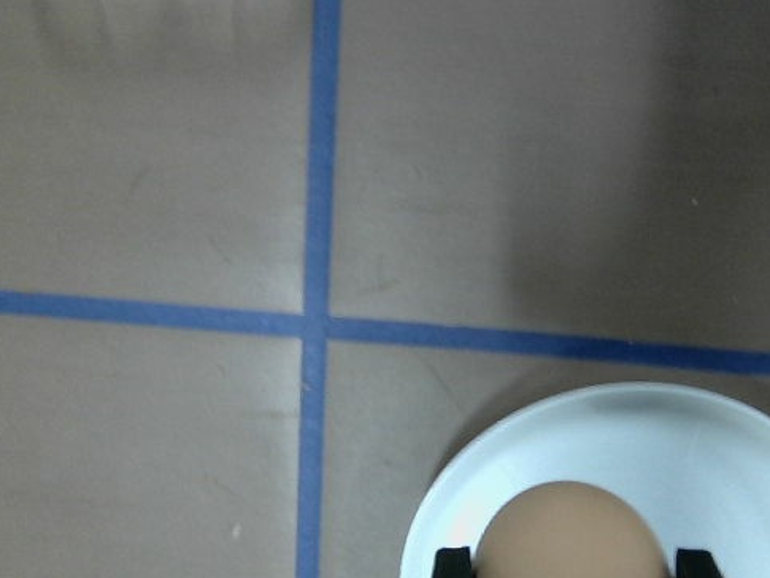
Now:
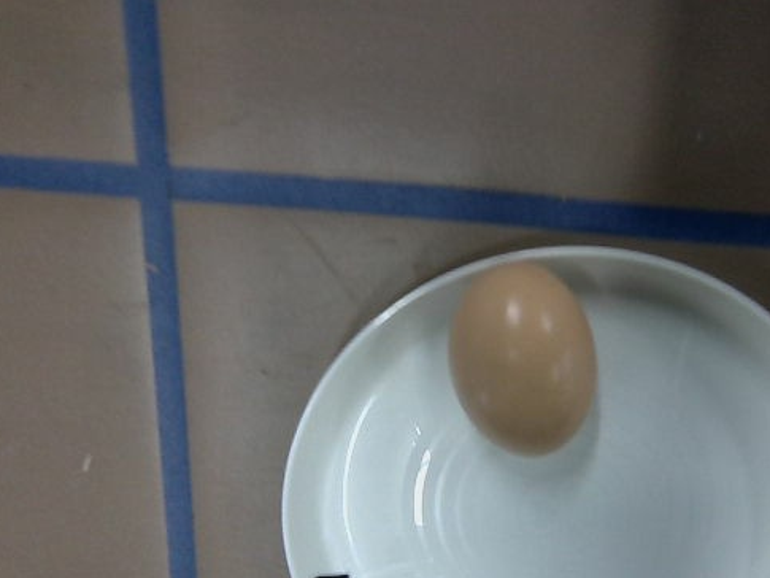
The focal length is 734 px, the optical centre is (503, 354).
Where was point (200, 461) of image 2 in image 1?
[335, 534]
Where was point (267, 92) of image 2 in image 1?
[405, 262]
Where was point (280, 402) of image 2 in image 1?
[401, 489]
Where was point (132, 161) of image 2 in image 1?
[300, 312]
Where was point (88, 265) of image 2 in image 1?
[257, 386]
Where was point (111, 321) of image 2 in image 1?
[272, 427]
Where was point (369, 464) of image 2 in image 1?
[471, 539]
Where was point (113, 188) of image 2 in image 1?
[282, 329]
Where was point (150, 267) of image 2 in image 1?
[305, 388]
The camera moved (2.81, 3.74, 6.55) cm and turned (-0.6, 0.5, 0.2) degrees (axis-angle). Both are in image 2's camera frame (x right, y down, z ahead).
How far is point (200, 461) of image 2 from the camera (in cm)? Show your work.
Match in image 1: (335, 534)
Lens distortion: small
With the camera's turn undone = (335, 534) rotated by (0.6, -0.5, -0.2) degrees = (329, 527)
Parallax in x = 329 − 200 = 129 px
Pixels from centre = 329 − 503 = -174 px
Depth = (focal length × move right − pixels from centre × move ahead) / parallax = (734 × 2.81 − (-174) × 6.55) / 129 = (2062.54 − (-1139.7)) / 129 = 3202.24 / 129 = 24.8 cm
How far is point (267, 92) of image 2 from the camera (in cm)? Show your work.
Match in image 1: (405, 262)
Lens distortion: small
With the camera's turn undone = (405, 262) rotated by (0.6, -0.5, -0.2) degrees = (398, 254)
Parallax in y = 254 − 92 = 162 px
Pixels from centre = 254 − 354 = -100 px
Depth = (focal length × move down − pixels from centre × move ahead) / parallax = (734 × 3.74 − (-100) × 6.55) / 162 = (2745.16 − (-655)) / 162 = 3400.16 / 162 = 21.0 cm
